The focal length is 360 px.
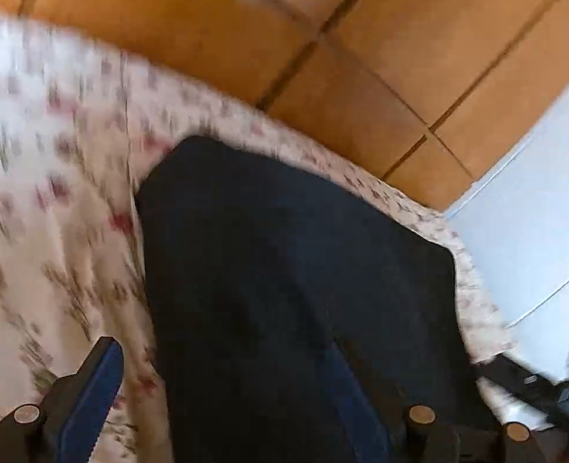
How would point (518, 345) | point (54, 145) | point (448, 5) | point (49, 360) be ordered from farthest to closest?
point (518, 345), point (448, 5), point (54, 145), point (49, 360)

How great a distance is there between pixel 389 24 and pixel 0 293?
61.2 cm

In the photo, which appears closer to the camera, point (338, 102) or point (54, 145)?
point (54, 145)

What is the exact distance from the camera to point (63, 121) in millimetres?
217

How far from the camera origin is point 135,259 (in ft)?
0.621

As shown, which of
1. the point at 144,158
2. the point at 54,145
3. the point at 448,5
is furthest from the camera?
the point at 448,5

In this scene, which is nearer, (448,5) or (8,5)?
(8,5)

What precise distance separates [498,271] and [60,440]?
1.102 meters

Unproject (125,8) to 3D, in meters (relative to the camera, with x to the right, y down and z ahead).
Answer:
(-0.185, -0.282, 0.353)

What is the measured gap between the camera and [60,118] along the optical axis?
216 millimetres

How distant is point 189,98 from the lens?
38.1cm

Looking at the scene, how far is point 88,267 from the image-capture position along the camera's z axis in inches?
6.44

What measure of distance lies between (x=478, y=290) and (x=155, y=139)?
83.6 centimetres

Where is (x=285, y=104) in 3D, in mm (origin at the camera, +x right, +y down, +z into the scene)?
(6, -210, 571)

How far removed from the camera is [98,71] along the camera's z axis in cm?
29.4

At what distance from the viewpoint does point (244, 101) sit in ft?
1.759

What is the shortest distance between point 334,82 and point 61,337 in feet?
1.834

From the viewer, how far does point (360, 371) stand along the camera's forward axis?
93 mm

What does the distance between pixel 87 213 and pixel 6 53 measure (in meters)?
0.200

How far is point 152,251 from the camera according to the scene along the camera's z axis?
0.646 ft

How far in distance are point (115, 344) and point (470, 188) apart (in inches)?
44.15

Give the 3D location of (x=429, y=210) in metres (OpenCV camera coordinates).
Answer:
(0.399, -0.058, 0.930)

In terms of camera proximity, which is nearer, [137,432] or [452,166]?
[137,432]
